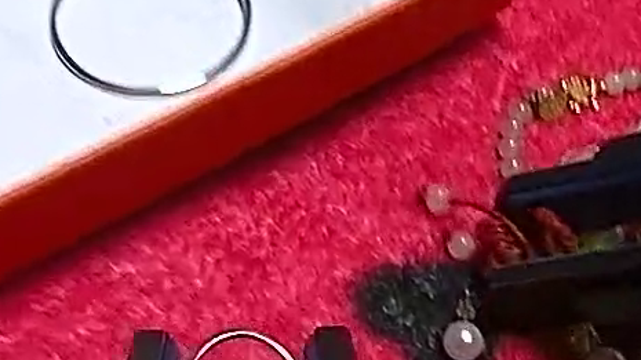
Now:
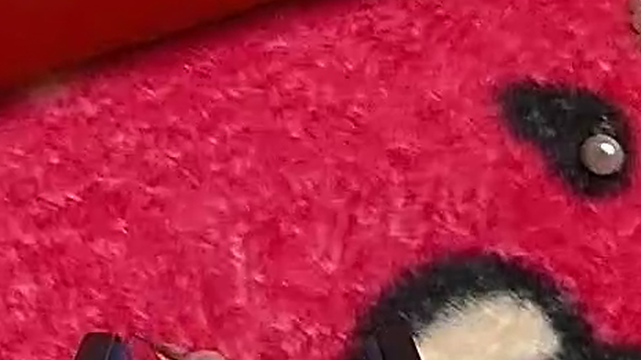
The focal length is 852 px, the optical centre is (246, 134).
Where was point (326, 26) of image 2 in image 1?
[171, 241]
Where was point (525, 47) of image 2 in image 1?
[382, 226]
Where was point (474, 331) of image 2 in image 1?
out of view
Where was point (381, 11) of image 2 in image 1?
[227, 213]
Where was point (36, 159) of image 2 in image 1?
out of view
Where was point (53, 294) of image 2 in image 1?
out of view
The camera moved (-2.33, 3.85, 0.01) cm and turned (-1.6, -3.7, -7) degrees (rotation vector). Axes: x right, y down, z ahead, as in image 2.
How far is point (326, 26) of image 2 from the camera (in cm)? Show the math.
Same point in image 1: (171, 241)
Lens distortion: small
Without the rotation = (171, 241) rotated by (1.6, 3.7, 7) degrees = (215, 210)
Parallax in y = 210 - 26 = 184 px
Pixels from centre = 210 - 134 = 76 px
Depth = (focal length * move down - pixels from centre * move ahead) / parallax = (852 * 3.85 - 76 * 0.01) / 184 = (3280.2 - 0.76) / 184 = 3279.44 / 184 = 17.8 cm
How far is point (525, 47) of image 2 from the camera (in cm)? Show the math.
Same point in image 1: (382, 226)
Lens distortion: too large to triangulate
Depth: about 18.1 cm
